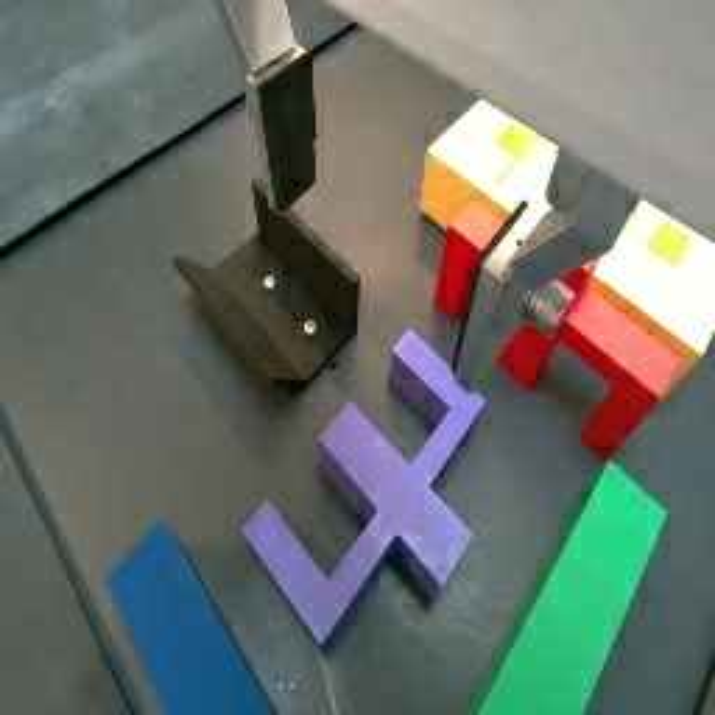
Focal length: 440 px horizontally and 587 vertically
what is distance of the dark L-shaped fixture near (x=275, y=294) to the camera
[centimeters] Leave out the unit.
36.5
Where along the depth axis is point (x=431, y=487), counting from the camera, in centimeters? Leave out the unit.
27.8
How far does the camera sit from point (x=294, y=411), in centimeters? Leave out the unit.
32.5
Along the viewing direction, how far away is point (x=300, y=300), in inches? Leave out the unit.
14.3
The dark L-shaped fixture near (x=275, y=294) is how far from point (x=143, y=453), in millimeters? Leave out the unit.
136
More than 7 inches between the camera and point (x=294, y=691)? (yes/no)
Yes.
